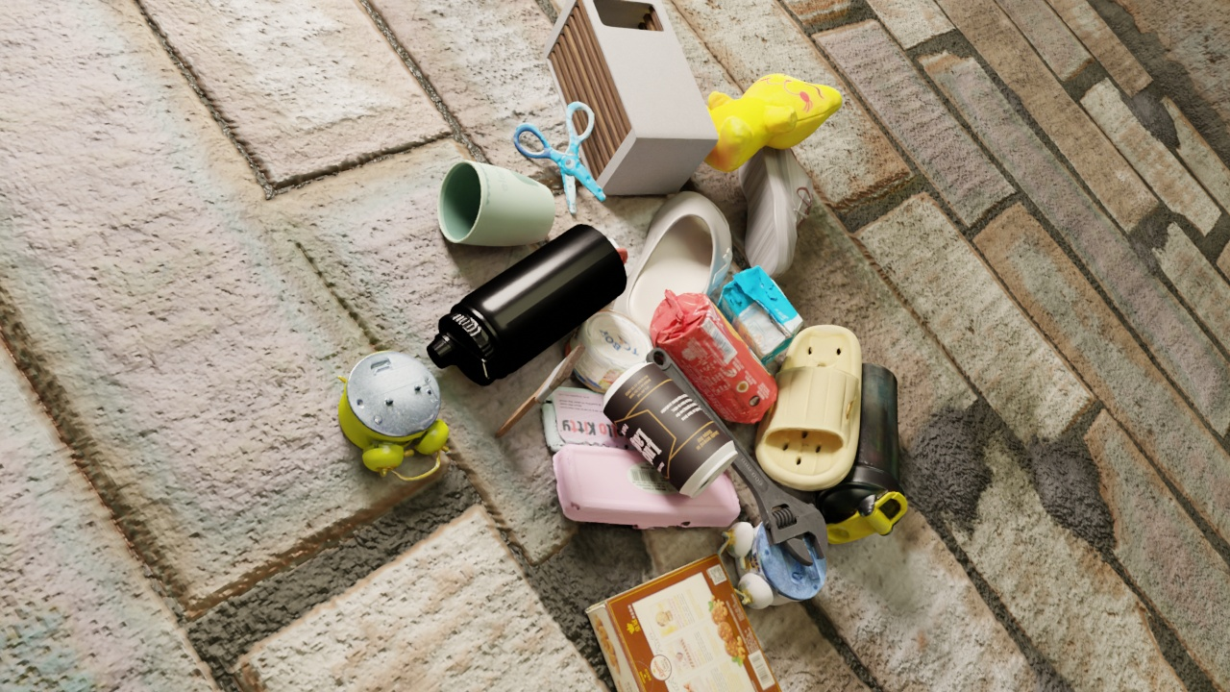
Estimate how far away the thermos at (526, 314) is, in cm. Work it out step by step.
Edge pixels: (441, 368), (614, 245)
Physical size across the line of sight ≈ 20.7 cm
Size in pixels = sqrt((614 - 441)^2 + (368 - 245)^2) = 212 px
Focal length ≈ 880 px
Depth = focal length * physical size / size in pixels = 880 * 20.7 / 212 = 85.9 cm
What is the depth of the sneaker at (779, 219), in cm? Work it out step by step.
Edge pixels: (766, 147), (776, 277)
Physical size across the line of sight ≈ 17.1 cm
Size in pixels = sqrt((776 - 766)^2 + (277 - 147)^2) = 130 px
Depth = focal length * physical size / size in pixels = 880 * 17.1 / 130 = 115.8 cm
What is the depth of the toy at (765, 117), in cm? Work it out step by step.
Edge pixels: (717, 133), (841, 94)
Physical size across the line of sight ≈ 16.4 cm
Size in pixels = sqrt((841 - 717)^2 + (133 - 94)^2) = 130 px
Depth = focal length * physical size / size in pixels = 880 * 16.4 / 130 = 111.0 cm
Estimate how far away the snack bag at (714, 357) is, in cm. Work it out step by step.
Edge pixels: (662, 301), (766, 413)
Physical size across the line of sight ≈ 16.6 cm
Size in pixels = sqrt((766 - 662)^2 + (413 - 301)^2) = 153 px
Depth = focal length * physical size / size in pixels = 880 * 16.6 / 153 = 95.5 cm
